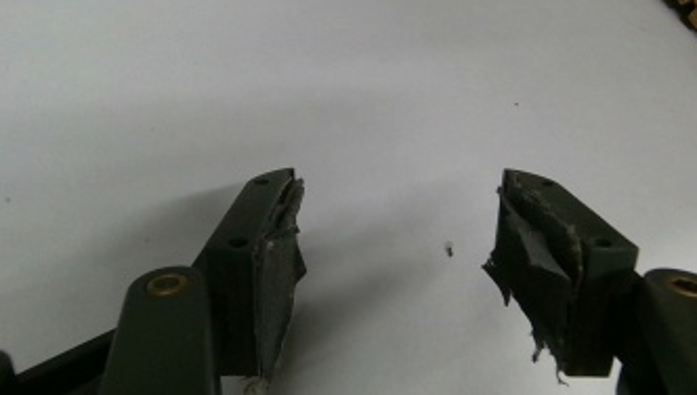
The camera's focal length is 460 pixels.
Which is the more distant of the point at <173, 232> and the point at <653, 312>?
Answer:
The point at <173, 232>.
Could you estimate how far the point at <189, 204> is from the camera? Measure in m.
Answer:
0.12 metres.
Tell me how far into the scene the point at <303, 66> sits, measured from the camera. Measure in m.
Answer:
0.15 metres.
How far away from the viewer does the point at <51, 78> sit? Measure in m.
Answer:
0.12 metres.
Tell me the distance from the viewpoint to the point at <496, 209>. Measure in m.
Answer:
0.15 metres.
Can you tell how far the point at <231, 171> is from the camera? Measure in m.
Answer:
0.12 metres.
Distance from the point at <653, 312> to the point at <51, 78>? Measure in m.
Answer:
0.14 metres.
